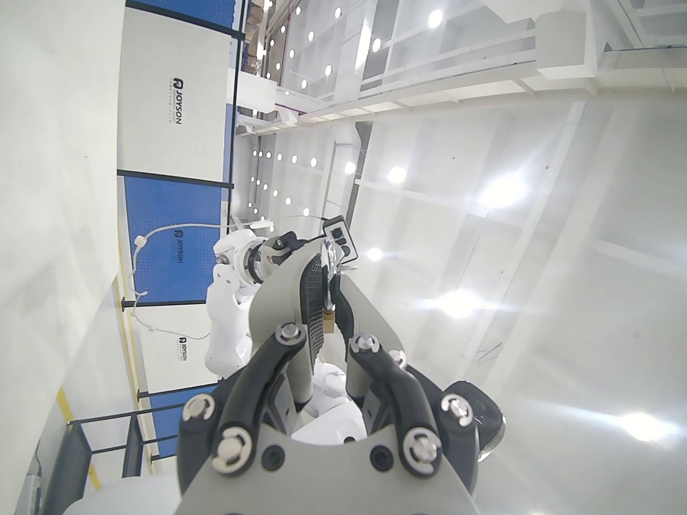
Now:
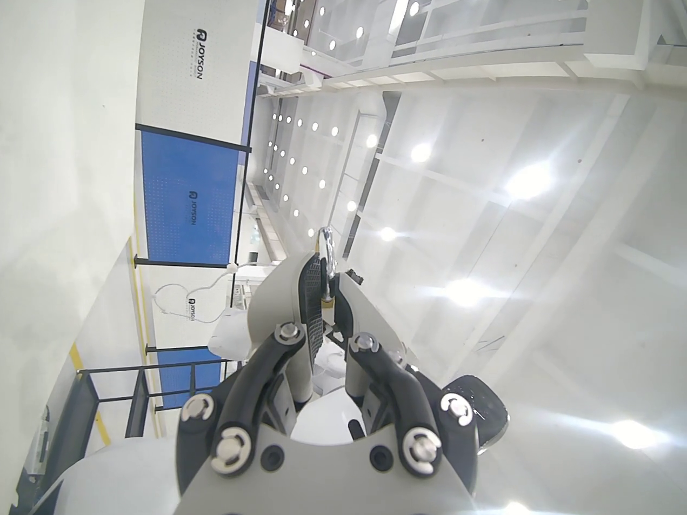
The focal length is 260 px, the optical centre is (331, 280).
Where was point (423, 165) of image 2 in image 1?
[401, 186]
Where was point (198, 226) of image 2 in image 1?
[185, 263]
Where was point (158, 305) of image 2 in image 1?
[148, 346]
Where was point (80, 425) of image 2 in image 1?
[73, 479]
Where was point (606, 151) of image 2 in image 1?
[570, 155]
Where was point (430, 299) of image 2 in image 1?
[423, 313]
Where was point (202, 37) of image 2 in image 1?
[179, 85]
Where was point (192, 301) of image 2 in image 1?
[183, 340]
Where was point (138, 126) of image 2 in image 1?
[120, 171]
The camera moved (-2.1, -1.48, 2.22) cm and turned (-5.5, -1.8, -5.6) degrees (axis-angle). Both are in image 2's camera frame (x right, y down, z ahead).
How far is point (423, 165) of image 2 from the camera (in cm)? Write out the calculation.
In image 1: (401, 186)
Lens distortion: small
Without the rotation = (401, 186) rotated by (5.5, 1.8, 5.6) degrees = (423, 164)
Disparity in y = 164 - 165 = -1 px, too small to triangulate
Depth: about 866.5 cm
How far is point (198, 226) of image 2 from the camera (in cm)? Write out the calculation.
In image 1: (185, 263)
Lens distortion: small
Without the rotation = (185, 263) rotated by (5.5, 1.8, 5.6) degrees = (197, 224)
Disparity in y = 224 - 226 = -2 px, too small to triangulate
Depth: about 319.0 cm
